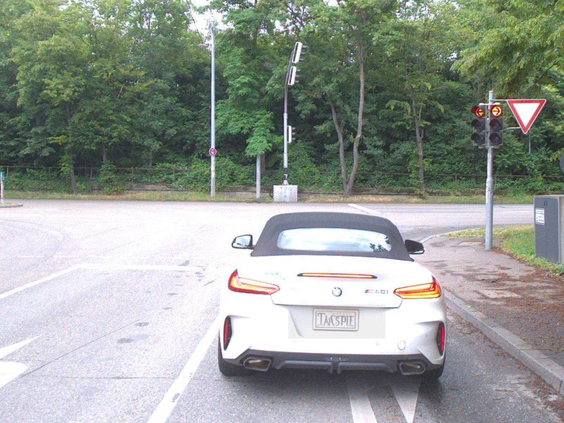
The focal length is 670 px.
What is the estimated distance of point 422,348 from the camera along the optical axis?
15.6 ft

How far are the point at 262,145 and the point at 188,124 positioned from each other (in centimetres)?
575

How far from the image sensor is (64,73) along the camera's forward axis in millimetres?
40202

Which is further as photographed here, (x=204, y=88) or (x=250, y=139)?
(x=204, y=88)

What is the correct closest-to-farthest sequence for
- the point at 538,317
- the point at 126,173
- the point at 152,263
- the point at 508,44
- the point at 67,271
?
1. the point at 538,317
2. the point at 67,271
3. the point at 152,263
4. the point at 508,44
5. the point at 126,173

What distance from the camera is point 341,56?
41.2m

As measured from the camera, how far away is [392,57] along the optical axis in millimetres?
39881

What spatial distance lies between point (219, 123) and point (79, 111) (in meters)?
8.11

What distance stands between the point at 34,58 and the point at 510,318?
35.2 meters

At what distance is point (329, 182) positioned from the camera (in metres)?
41.1

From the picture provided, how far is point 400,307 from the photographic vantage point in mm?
4784

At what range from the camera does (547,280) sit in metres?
10.4

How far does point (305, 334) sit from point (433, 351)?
0.98 metres

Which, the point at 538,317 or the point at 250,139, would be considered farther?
the point at 250,139

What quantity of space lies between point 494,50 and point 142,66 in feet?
91.2

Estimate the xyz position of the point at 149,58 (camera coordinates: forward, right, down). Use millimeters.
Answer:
(41354, -8138, -9004)

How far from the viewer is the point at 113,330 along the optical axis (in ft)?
24.1

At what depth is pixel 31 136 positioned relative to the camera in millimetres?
39952

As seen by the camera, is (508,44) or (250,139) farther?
(250,139)

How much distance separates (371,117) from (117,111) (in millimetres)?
17384

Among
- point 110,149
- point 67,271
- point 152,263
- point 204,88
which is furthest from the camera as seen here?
point 204,88

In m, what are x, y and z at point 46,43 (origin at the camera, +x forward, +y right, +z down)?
(35.83, -12.43, -8.48)

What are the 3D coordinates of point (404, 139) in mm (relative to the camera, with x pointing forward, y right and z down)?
(43834, 8159, -4546)
